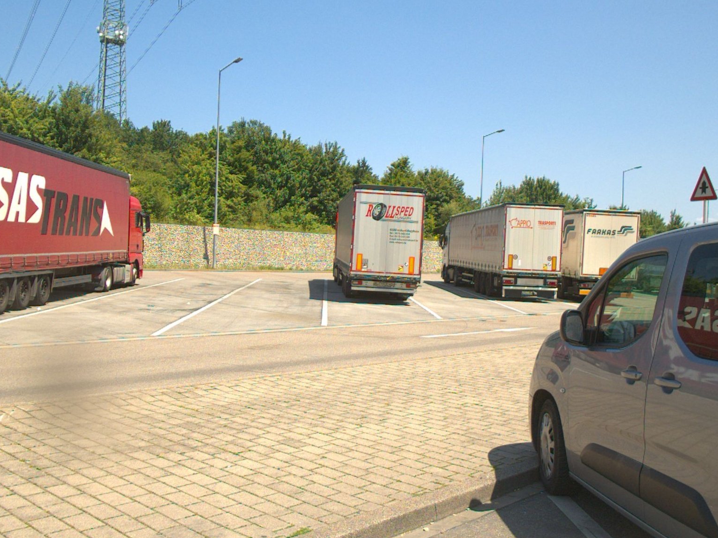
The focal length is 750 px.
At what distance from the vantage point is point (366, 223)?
26.6m

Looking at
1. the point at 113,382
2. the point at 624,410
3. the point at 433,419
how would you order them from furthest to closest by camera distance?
1. the point at 113,382
2. the point at 433,419
3. the point at 624,410

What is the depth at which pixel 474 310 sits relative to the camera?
2615cm

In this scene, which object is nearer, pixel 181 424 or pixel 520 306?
pixel 181 424

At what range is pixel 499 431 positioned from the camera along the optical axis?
6615 millimetres

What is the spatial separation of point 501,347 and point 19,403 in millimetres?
8075

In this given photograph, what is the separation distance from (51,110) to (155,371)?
38.6 m

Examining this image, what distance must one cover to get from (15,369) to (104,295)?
47.8ft

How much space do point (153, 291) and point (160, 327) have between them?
10717mm

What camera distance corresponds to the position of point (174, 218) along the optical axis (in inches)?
1961

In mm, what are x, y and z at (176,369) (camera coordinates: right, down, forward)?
(-2510, 1314, 10315)

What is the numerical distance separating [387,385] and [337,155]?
54233mm

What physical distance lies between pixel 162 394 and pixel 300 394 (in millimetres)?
1424

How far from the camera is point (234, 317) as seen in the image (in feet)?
64.3

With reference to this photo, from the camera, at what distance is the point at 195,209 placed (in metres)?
50.2

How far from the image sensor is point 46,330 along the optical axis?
15.3 m

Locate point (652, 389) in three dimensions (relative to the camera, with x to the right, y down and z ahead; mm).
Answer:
(1443, 565, 3746)

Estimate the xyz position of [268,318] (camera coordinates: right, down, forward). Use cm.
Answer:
(-238, 124, 1987)

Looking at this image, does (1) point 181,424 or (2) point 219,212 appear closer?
(1) point 181,424

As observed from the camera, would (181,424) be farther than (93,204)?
No

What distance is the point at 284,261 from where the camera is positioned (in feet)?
174

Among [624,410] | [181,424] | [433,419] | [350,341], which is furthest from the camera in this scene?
[350,341]

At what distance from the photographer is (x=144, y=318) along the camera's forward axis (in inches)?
718
